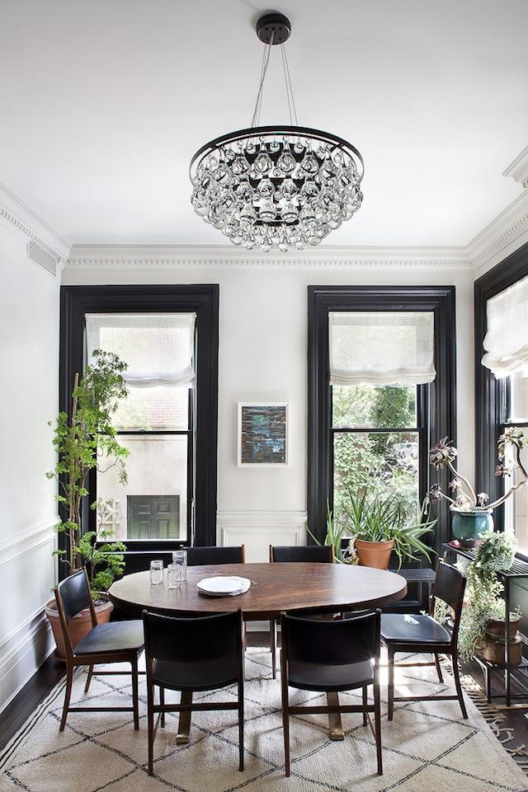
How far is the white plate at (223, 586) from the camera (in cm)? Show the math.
Endpoints: (196, 586), (250, 586)
Physical size ≈ 28.8 cm
Size in pixels = 250 - 196 = 54 px
Focal length ≈ 560 px
Distance from the camera = focal length * physical size / size in pixels = 560 * 28.8 / 54 = 298.7 cm
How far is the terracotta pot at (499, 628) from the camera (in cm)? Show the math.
Endpoints: (485, 630), (519, 629)
Physical size ≈ 19.7 cm
Size in pixels = sqrt((519 - 485)^2 + (630 - 629)^2) = 34 px
Distance from the camera = focal length * physical size / size in pixels = 560 * 19.7 / 34 = 324.5 cm
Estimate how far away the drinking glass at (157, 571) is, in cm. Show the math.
Endpoints: (156, 560), (156, 585)
Physical size ≈ 13.8 cm
Size in pixels = 585 - 560 = 25 px
Distance from the camera = focal length * physical size / size in pixels = 560 * 13.8 / 25 = 309.1 cm
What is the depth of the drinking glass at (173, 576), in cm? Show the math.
Endpoints: (173, 564), (174, 589)
Physical size ≈ 13.7 cm
Size in pixels = sqrt((174 - 173)^2 + (589 - 564)^2) = 25 px
Distance from the camera = focal length * physical size / size in pixels = 560 * 13.7 / 25 = 306.9 cm
